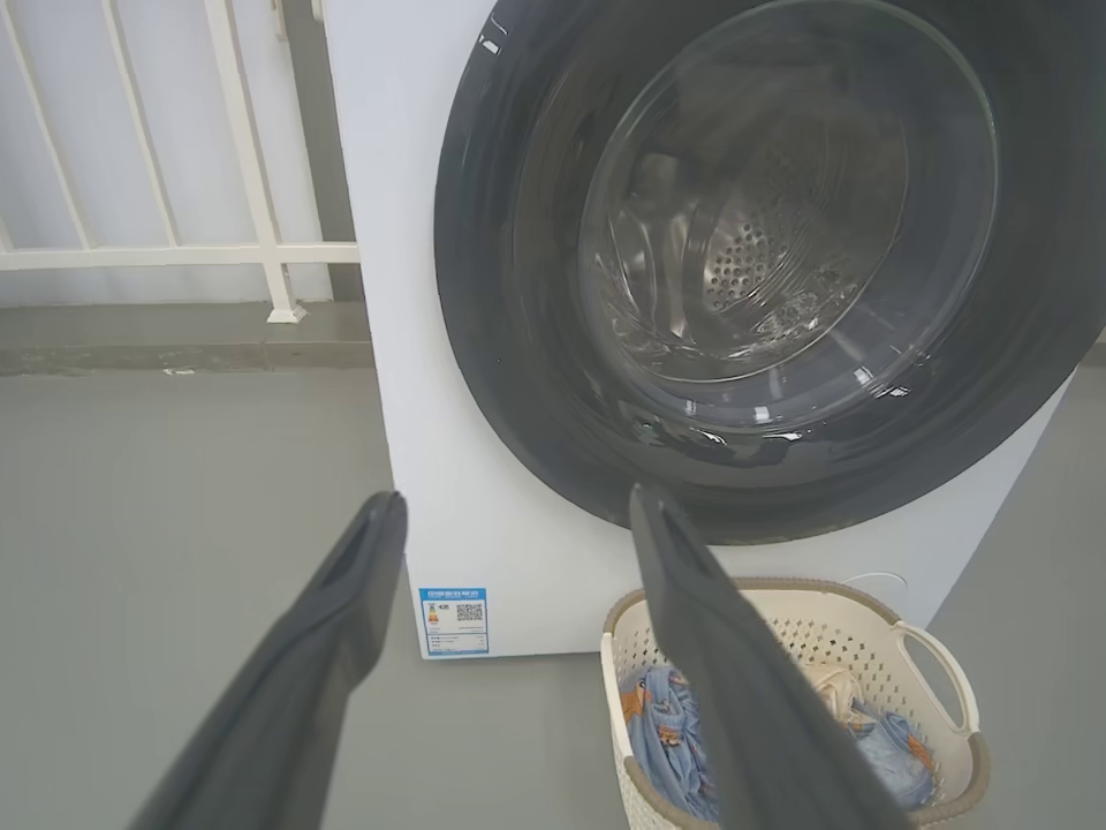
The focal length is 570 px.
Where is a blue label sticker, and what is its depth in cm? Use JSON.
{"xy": [454, 619], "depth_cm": 54.8}
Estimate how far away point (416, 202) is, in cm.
35.7
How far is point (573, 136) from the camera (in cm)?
33.9
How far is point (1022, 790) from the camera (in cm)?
49.0
